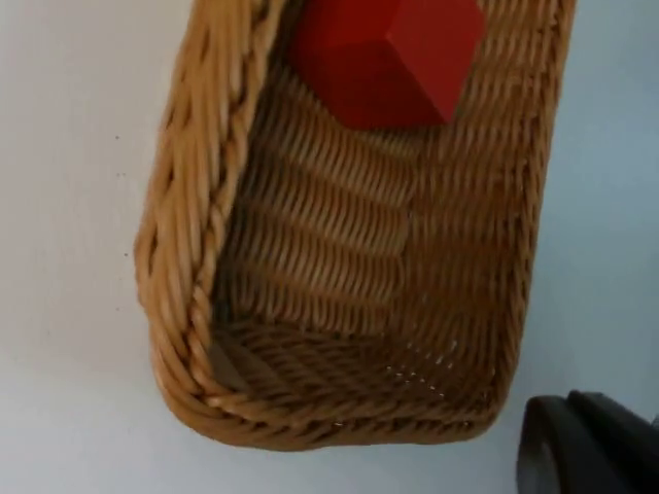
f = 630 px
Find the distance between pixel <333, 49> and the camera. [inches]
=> It's 9 inches away.
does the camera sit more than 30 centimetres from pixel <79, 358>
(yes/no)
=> no
